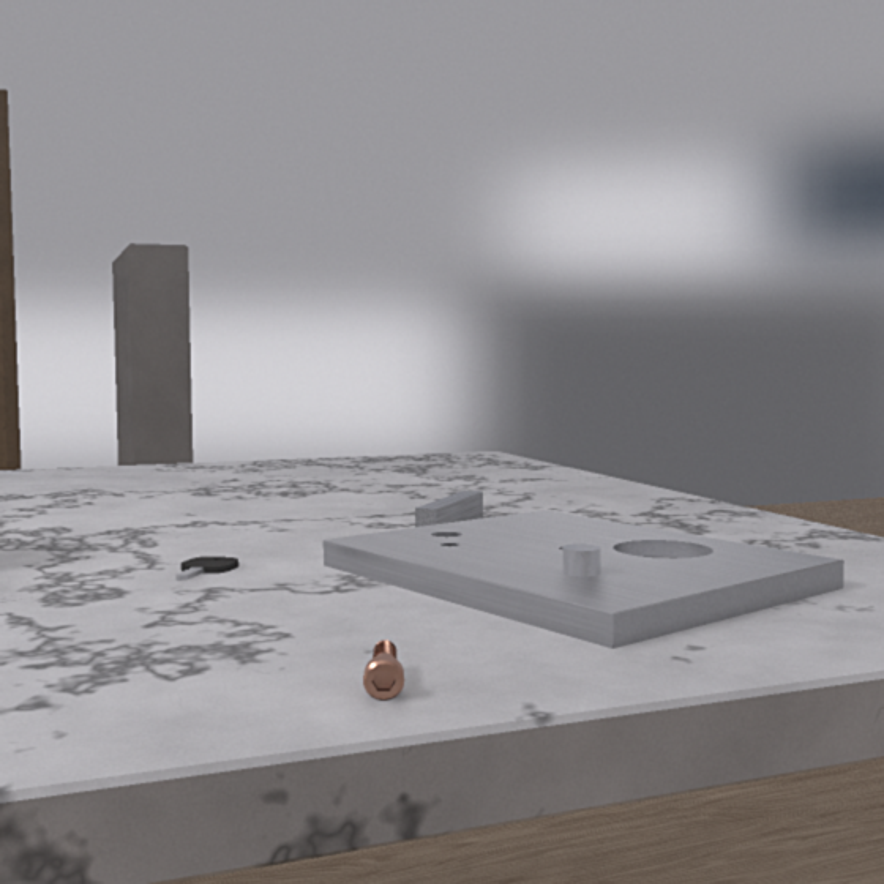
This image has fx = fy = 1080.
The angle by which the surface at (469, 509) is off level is 90°.
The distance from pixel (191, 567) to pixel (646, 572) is 0.21 m.
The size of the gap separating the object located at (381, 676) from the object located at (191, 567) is 0.16 m.
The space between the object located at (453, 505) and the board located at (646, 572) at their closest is 0.02 m.
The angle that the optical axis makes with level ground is 5°.
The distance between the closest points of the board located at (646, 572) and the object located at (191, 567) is 0.04 m.
